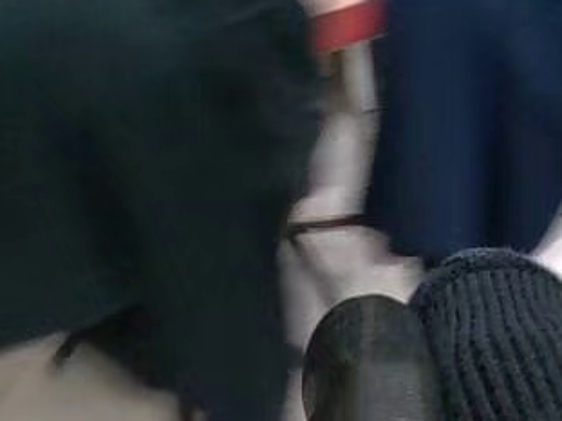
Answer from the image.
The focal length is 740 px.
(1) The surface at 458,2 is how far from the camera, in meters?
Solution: 0.334 meters
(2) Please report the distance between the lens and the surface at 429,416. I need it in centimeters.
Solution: 6.8 centimeters
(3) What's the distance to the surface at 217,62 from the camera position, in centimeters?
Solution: 31.0 centimeters
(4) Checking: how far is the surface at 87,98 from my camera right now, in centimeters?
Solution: 29.7 centimeters
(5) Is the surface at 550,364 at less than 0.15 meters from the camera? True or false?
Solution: True
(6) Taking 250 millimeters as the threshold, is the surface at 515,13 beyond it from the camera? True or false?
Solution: True
